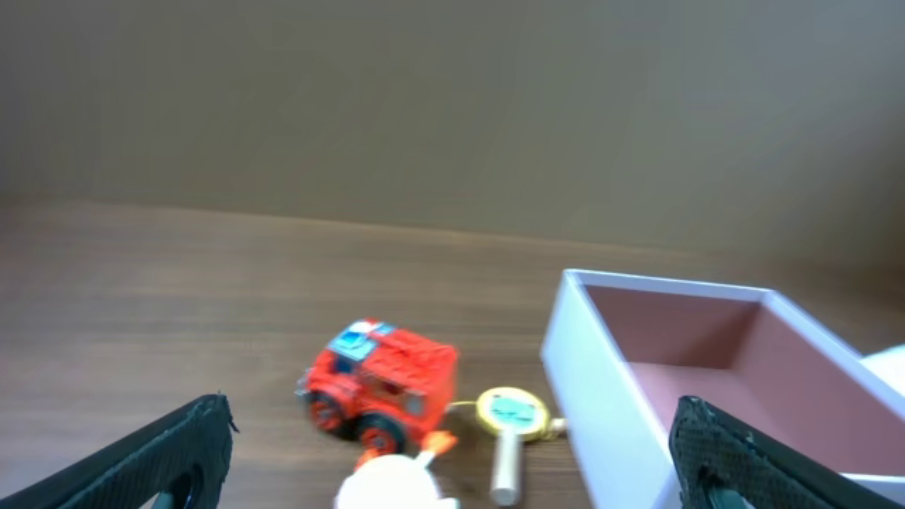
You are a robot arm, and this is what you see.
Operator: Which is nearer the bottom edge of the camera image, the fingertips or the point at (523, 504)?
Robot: the point at (523, 504)
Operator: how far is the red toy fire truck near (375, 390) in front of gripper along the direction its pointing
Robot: 15.3 centimetres
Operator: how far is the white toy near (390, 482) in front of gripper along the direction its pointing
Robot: 8.8 centimetres
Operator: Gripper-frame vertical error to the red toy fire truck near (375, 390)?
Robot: down: 13.3 centimetres
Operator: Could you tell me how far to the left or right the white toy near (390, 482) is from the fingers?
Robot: left: 3.1 centimetres
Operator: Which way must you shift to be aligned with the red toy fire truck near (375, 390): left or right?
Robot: left
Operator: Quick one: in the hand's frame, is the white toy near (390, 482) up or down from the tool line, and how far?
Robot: down: 13.5 centimetres
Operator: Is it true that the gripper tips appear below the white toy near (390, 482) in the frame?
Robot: no
